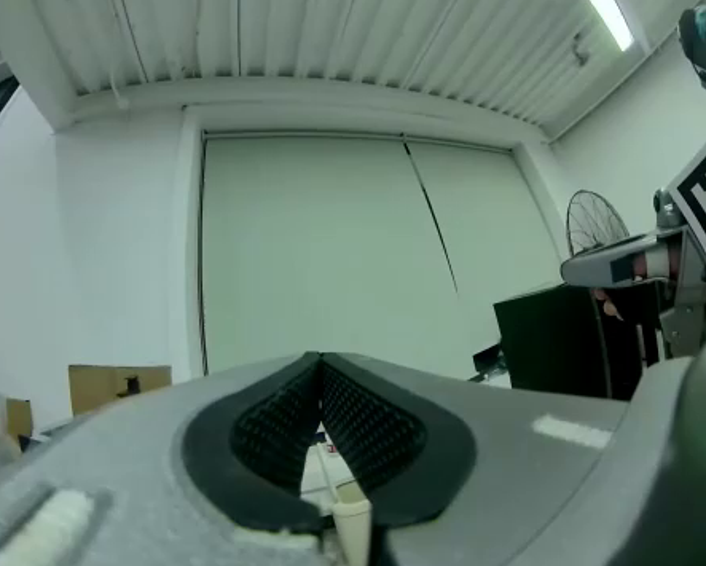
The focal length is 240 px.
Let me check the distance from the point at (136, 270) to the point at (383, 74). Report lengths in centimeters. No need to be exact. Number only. 230
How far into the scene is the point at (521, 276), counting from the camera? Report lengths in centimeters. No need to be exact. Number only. 213
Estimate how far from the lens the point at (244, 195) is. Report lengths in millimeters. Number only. 1399
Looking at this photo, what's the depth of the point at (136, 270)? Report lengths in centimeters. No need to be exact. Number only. 93
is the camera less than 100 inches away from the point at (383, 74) yes
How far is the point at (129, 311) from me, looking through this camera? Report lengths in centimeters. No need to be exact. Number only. 89
